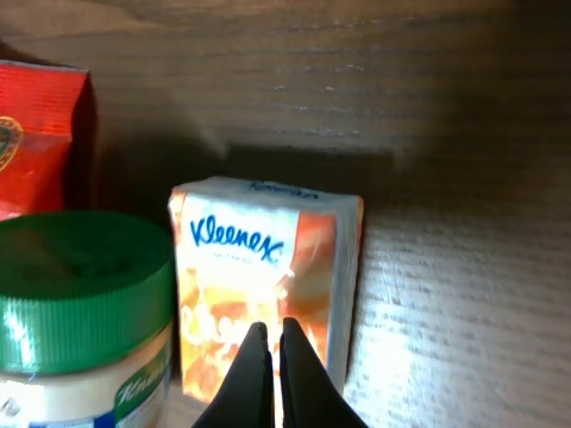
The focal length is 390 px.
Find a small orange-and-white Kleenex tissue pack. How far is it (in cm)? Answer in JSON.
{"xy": [267, 233], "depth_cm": 9.9}
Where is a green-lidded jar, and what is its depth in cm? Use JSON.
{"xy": [63, 274], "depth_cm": 11.3}
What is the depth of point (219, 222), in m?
0.10
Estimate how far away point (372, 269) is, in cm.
12.1
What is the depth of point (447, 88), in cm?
10.0
